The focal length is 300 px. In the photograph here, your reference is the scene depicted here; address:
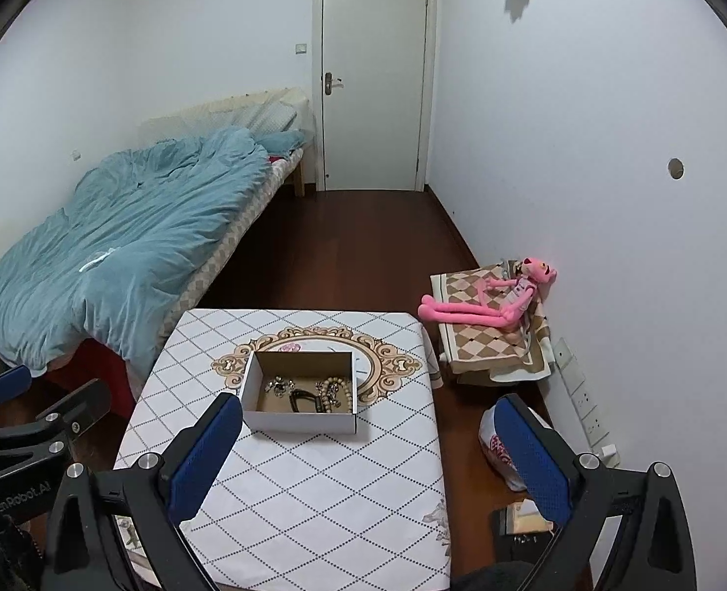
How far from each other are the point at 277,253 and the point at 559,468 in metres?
1.791

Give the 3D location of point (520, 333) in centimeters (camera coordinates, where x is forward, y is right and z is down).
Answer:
(95.0, 54.3, 12.7)

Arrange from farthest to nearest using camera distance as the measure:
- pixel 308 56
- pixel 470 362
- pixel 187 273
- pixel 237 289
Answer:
pixel 308 56
pixel 237 289
pixel 470 362
pixel 187 273

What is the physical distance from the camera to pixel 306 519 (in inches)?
13.51

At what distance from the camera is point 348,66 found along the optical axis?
1873 millimetres

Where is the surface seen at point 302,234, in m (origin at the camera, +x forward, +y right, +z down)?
(1.921, -0.392, -0.396)

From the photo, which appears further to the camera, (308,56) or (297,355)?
(308,56)

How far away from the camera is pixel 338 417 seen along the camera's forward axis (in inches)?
16.49

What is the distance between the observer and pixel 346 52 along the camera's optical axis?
1790mm

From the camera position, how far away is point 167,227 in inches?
30.41

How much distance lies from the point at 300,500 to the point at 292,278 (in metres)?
1.275

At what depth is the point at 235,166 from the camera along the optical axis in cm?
129.7

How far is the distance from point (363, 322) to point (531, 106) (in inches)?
39.66

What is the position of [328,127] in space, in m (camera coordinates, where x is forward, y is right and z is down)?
(2.207, -0.284, -1.373)

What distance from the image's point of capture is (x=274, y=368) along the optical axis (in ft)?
1.732

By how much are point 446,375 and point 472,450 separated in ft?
1.038

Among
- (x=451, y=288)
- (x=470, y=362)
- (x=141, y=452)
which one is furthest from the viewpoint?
(x=451, y=288)

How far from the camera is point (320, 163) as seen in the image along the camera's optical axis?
240.9 centimetres

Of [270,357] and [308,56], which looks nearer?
[270,357]

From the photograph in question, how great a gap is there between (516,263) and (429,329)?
1.399ft

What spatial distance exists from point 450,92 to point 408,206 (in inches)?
38.39

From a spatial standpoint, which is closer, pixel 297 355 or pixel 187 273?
pixel 297 355

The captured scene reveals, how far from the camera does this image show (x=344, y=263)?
1.663 m
